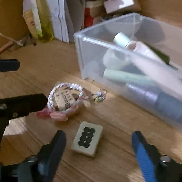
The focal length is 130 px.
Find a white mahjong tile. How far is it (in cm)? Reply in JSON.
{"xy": [87, 139], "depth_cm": 12.5}
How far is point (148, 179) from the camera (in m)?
0.07
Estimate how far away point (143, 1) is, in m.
0.25
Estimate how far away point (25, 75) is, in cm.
22.8
